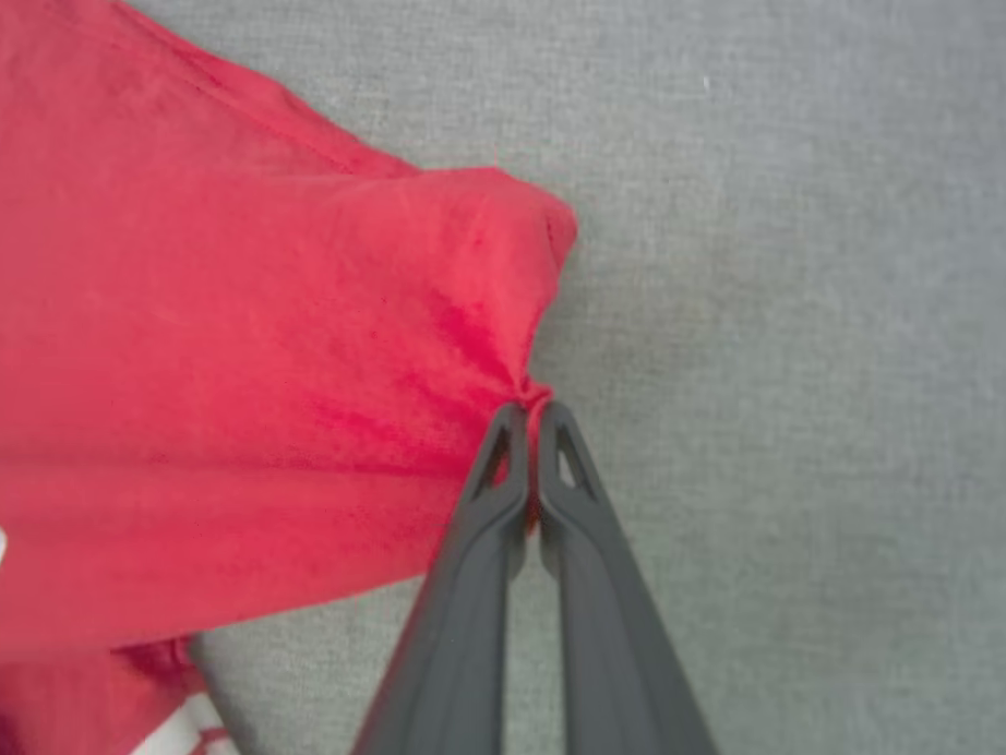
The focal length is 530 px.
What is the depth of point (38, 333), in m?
0.154
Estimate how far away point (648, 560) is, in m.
0.151
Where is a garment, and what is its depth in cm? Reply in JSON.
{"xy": [187, 312], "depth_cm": 15.5}
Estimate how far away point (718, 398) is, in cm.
15.4
